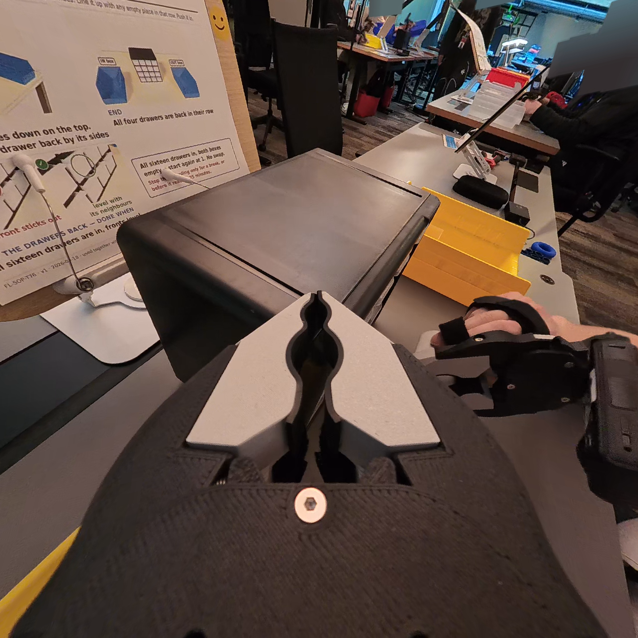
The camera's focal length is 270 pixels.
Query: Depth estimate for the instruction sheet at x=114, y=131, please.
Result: Maybe 9.0 in.
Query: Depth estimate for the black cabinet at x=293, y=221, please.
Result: Maybe 8.1 in.
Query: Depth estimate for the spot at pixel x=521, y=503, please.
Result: Maybe 2.1 in.
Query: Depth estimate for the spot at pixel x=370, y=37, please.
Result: Maybe 135.5 in.
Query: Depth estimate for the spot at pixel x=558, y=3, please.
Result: Maybe 171.9 in.
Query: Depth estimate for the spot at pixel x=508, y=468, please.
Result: Maybe 2.3 in.
